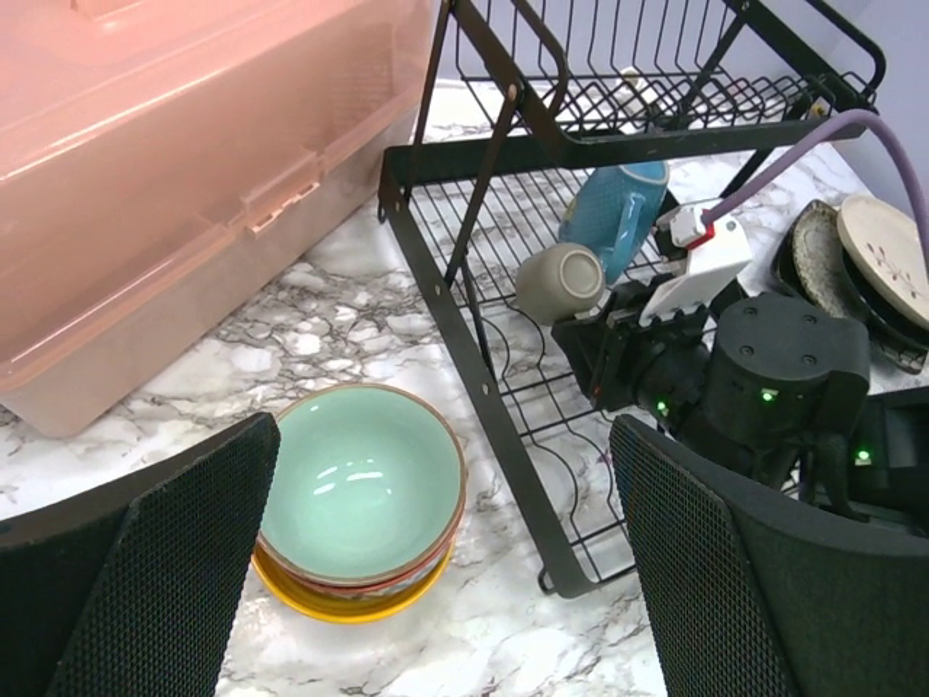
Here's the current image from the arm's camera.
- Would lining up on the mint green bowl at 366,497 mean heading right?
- no
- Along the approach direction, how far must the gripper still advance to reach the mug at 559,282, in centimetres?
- 25.1 centimetres
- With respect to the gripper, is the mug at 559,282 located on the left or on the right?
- right
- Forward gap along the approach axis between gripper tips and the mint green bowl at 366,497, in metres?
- 0.070 metres
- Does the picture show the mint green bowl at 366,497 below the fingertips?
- yes
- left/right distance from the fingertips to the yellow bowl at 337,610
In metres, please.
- 0.064 metres left
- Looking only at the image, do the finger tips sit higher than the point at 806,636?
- yes
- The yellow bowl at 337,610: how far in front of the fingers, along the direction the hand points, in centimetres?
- 0.8 centimetres
